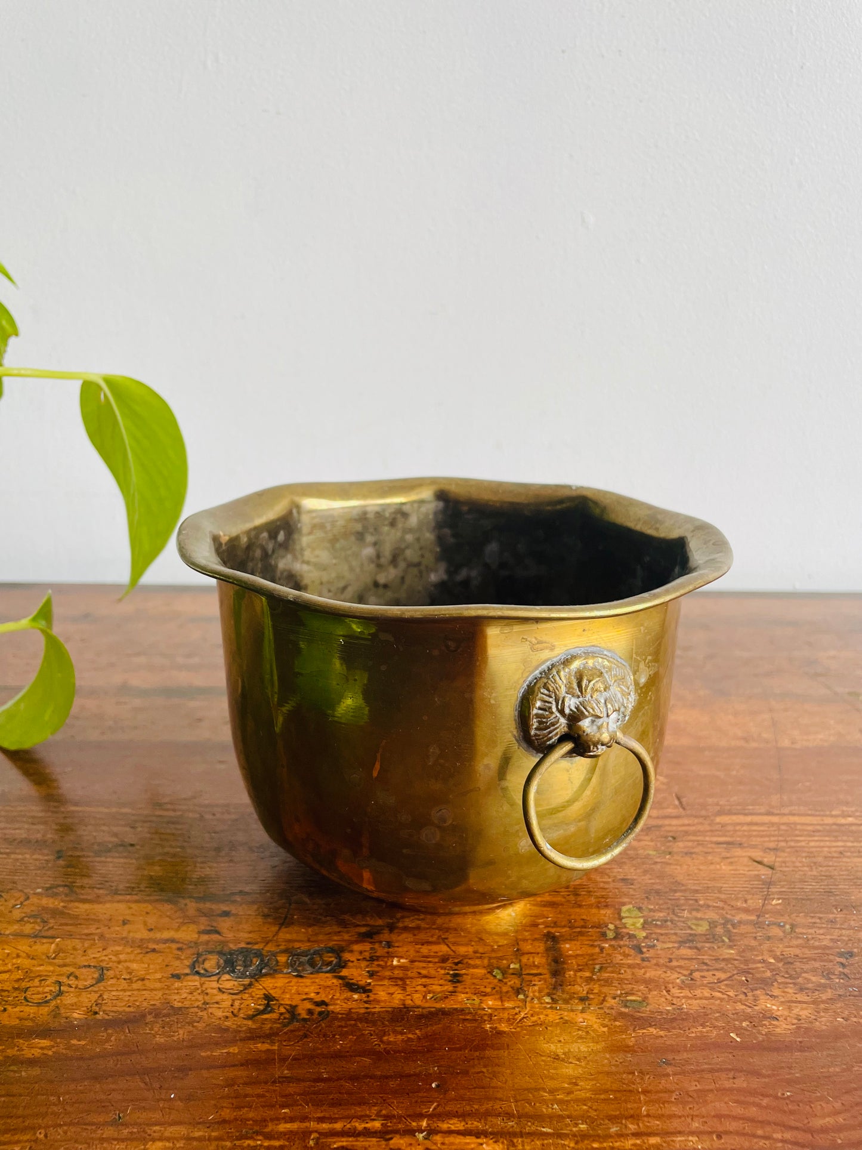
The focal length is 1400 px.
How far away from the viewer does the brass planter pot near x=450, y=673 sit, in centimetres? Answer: ~39.1 centimetres
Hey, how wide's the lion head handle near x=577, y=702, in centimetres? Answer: ~3.5 centimetres
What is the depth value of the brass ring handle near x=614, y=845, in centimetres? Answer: ~41.1 centimetres
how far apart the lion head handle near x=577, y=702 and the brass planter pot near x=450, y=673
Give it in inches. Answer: ~1.4 inches
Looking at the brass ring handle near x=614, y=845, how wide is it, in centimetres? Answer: ~4.1 centimetres
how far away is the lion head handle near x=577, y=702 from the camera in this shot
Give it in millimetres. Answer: ~392 millimetres
